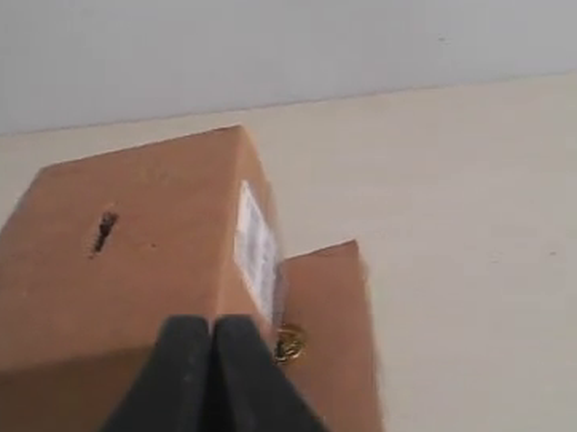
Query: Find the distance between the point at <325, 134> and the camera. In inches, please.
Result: About 25.5 inches
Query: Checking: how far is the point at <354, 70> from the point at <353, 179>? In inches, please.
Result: About 5.4 inches
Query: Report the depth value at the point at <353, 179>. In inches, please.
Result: About 22.8 inches
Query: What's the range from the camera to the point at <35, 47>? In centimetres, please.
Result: About 72.9 centimetres
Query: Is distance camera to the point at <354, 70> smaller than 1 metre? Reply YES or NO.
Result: YES
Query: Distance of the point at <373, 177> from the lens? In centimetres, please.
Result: About 57.5 centimetres
